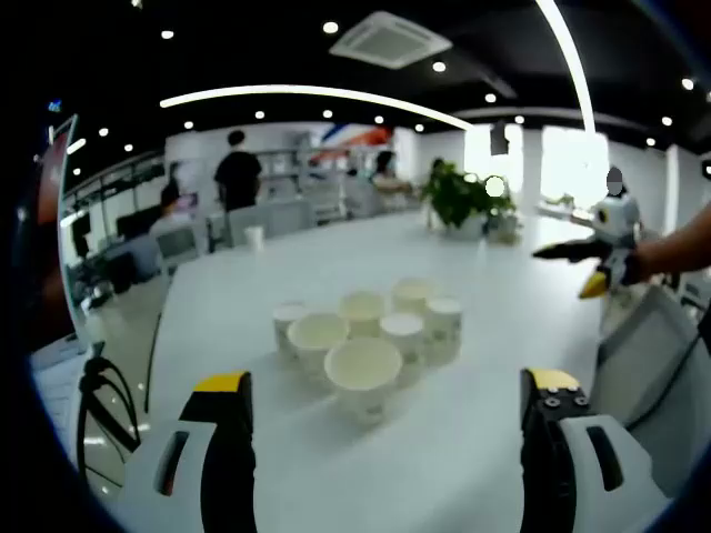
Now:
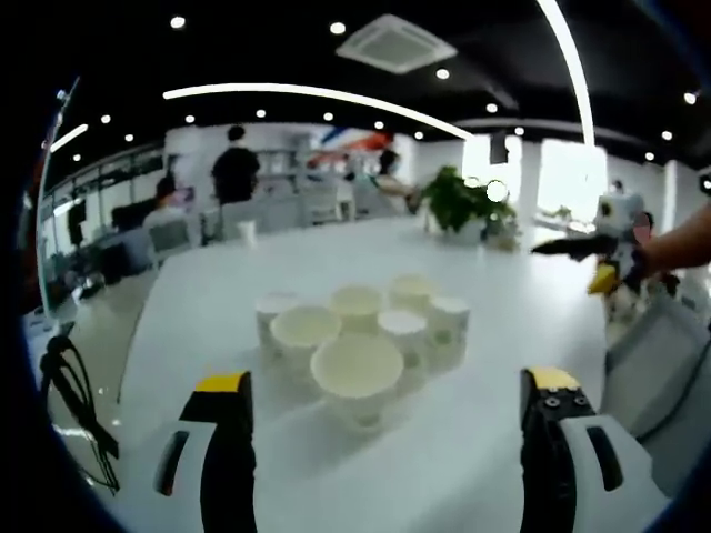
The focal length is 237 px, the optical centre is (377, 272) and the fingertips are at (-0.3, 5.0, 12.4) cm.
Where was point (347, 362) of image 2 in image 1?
[354, 362]
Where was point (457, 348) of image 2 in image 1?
[452, 345]
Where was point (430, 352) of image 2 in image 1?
[427, 349]
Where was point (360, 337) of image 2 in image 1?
[365, 339]
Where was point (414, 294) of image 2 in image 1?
[413, 298]
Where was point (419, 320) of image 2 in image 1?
[417, 322]
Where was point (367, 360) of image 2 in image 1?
[370, 359]
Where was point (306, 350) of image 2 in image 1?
[319, 352]
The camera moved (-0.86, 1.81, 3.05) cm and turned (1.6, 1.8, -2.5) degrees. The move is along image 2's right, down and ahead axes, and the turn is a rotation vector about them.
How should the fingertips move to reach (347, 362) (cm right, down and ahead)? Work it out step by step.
Match in image 1: (354, 362)
Lens distortion: small
With the camera's turn undone = (354, 362) rotated by (-1.6, -1.8, 2.5) degrees = (342, 369)
Shift in y = 369 - 362 = 7 px, too small to triangulate
Estimated depth: about 18.2 cm
Right of the camera: about -2.5 cm
Down from the camera: about 7.3 cm
From the fingertips = (right, down, depth) - fingertips = (-2.5, 7.3, 18.2) - (-0.3, 5.0, 12.4) = (-2.2, 2.3, 5.8) cm
Would the fingertips close on that exact spot? no
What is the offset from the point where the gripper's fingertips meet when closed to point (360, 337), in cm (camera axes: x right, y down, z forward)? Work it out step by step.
Match in image 1: (365, 339)
Lens distortion: small
With the camera's turn undone = (365, 339) rotated by (-1.6, -1.8, 2.5) degrees = (354, 346)
Shift in y = 346 - 337 = 9 px, too small to triangulate
Estimated depth: about 21.3 cm
Right of the camera = (x - centre x) * depth / focal length = (360 - 377) * 21.3 / 237 = -1.5 cm
Down from the camera = (y - centre y) * depth / focal length = (337 - 272) * 21.3 / 237 = 5.8 cm
From the fingertips = (right, down, depth) - fingertips = (-1.5, 5.8, 21.3) - (-0.3, 5.0, 12.4) = (-1.2, 0.8, 8.9) cm
Would the fingertips close on that exact spot? no
